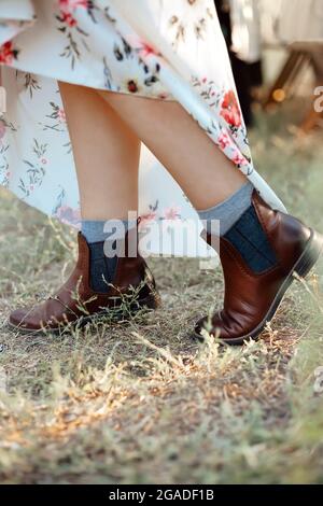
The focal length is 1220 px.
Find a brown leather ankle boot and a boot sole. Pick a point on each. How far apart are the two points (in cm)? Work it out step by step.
Brown leather ankle boot: pixel (89, 300), depth ≈ 207.1 cm
Boot sole: pixel (94, 318), depth ≈ 209.3 cm
Offset in the image plane ≈ 3.1 cm
Depth offset = 209.3 − 207.1 = 2.2 cm
Distance = √(offset in the image plane² + depth offset²) = √(3.1² + 2.2²) = 3.8 cm
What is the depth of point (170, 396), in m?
1.811
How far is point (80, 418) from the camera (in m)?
1.747
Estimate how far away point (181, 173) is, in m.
1.903
